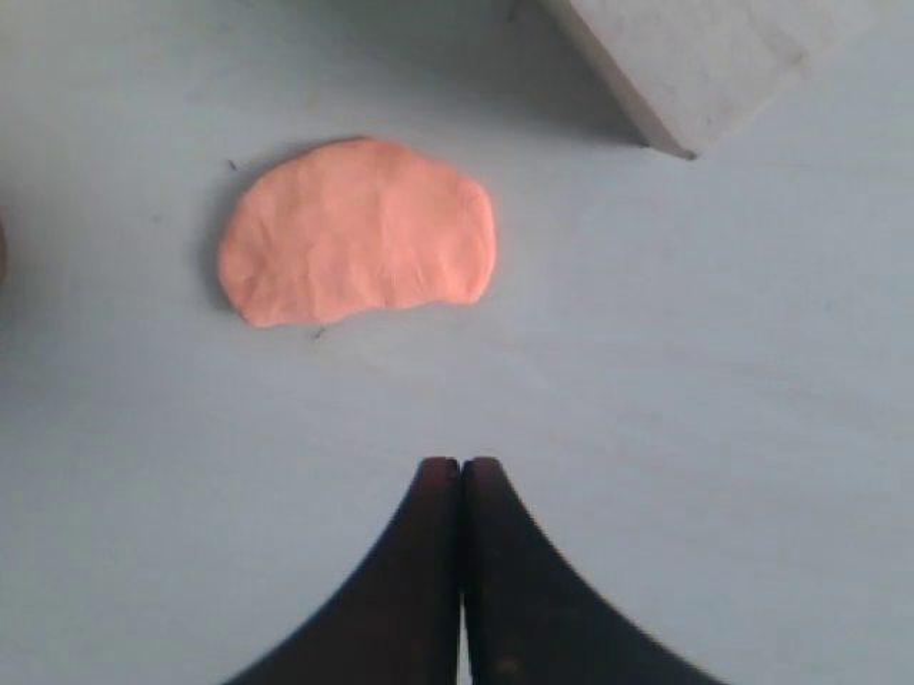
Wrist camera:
- Need the clay located at [363, 224]'s length. [cm] Leave out the unit.
= 7.5
- How broad is the clay located at [363, 224] in cm? Leave out the unit.
= 4.4
